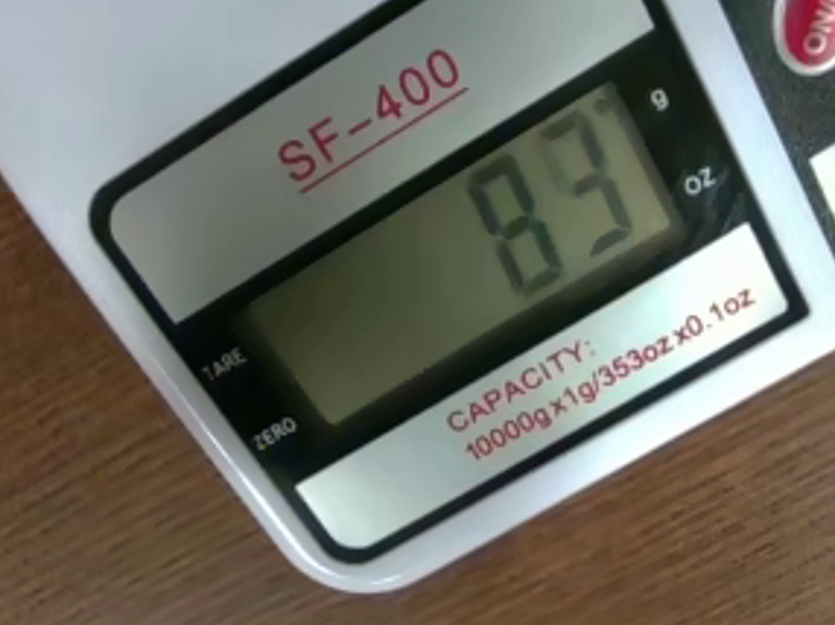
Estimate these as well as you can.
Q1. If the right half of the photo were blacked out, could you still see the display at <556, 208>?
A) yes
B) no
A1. B

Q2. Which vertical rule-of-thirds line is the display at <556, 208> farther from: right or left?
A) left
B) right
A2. A

